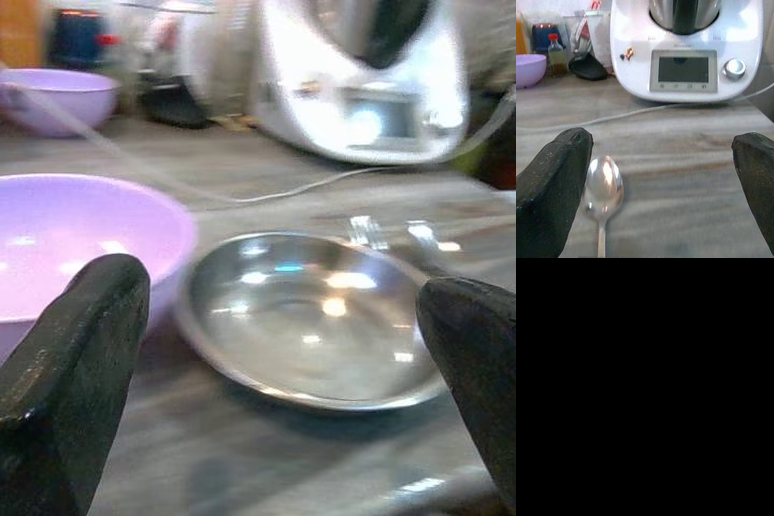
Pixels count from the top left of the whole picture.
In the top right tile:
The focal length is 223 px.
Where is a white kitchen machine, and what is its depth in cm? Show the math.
Position in the image: (686, 47)
Endpoints: (611, 51), (761, 51)
Apparent size = 761 - 611 = 150 px
Real size ≈ 27.6 cm
Distance from the camera = focal length * real size / apparent size = 223 * 27.6 / 150 = 41.0 cm
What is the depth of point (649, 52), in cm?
42.5
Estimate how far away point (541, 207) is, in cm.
5.9
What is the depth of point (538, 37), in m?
0.609
